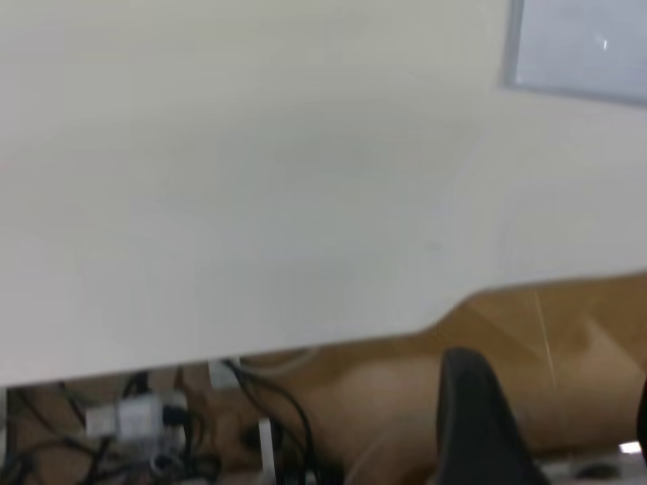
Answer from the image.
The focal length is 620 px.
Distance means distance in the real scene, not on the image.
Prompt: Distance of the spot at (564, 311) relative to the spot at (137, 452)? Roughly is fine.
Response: 102 centimeters.

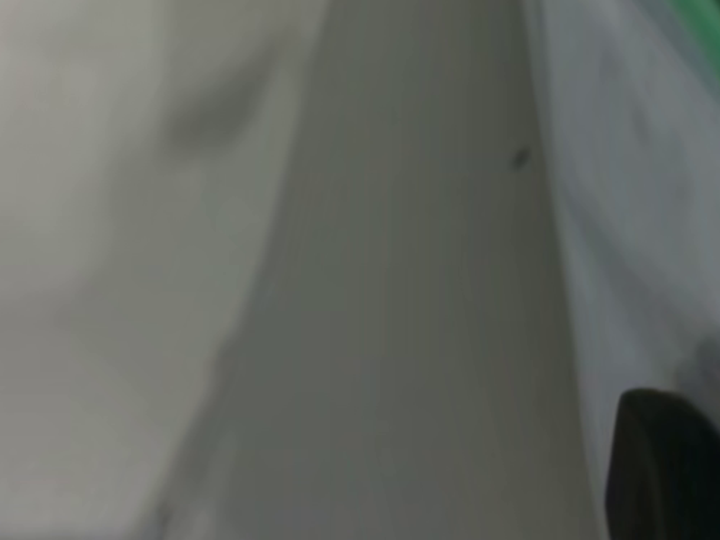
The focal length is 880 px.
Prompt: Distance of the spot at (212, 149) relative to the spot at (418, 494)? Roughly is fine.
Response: 10 centimeters.

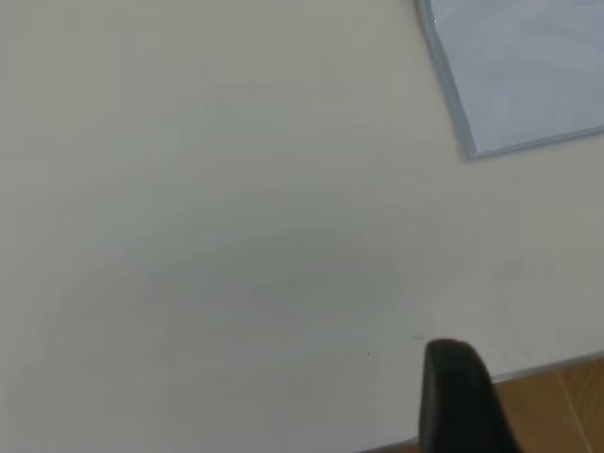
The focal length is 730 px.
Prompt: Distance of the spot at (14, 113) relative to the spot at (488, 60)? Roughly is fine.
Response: 37 centimeters.

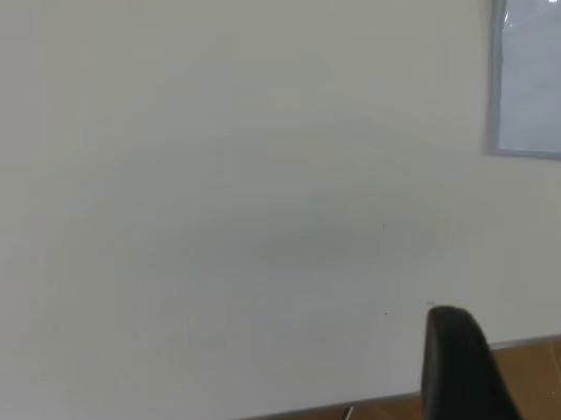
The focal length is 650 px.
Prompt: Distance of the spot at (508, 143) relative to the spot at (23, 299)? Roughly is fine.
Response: 41 centimeters.

